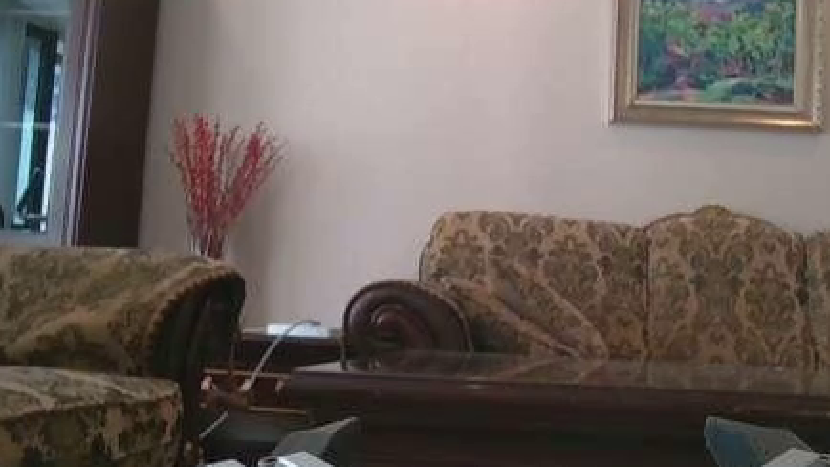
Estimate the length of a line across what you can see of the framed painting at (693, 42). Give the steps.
Physical span ≈ 77.3 cm
Endpoints: (616, 39), (822, 48)
Apparent span = √((822 − 616)² + (48 − 39)²) = 206 px
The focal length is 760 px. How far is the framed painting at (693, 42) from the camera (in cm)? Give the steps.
Depth = focal length × physical span / apparent span = 760 × 77.3 / 206 = 285.2 cm
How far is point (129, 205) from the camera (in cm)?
275.1
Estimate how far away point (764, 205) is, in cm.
278.3
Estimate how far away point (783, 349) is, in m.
2.392
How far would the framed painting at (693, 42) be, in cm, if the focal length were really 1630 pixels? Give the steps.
Depth = focal length × physical span / apparent span = 1630 × 77.3 / 206 = 611.6 cm
